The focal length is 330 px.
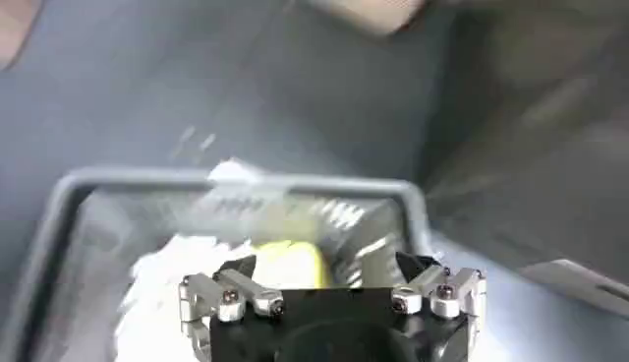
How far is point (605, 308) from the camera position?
0.455 meters

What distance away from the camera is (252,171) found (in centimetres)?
54.7

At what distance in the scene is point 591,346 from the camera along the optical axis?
1.455 ft

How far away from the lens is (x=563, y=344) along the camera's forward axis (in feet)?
1.456

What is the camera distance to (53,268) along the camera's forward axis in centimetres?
37.1
